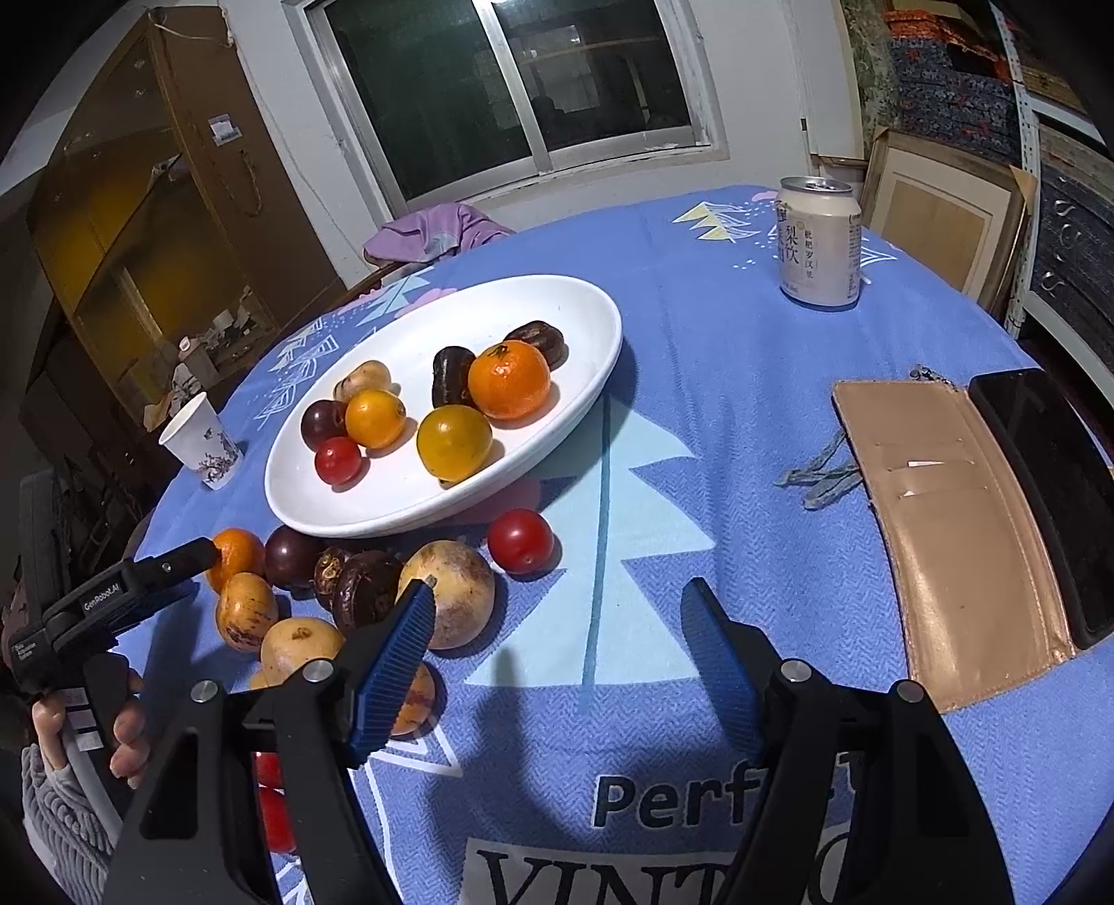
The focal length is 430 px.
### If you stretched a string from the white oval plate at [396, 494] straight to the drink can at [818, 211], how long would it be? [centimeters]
I get 31.4 centimeters.

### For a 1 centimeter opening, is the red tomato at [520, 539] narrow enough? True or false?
false

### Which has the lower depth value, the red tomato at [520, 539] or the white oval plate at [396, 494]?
The red tomato is closest.

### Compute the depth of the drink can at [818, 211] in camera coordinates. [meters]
0.199 meters.

